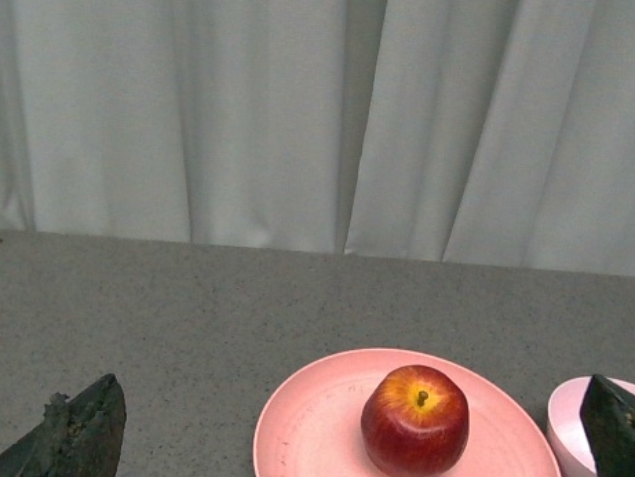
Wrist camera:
Input: Hey, how wide's the apple near x=415, y=414? Measure in inches. Roughly is fine.
Output: About 3 inches
Input: From the camera, how far is the apple near x=415, y=414? Measure in inches. Roughly is fine.
Output: About 15 inches
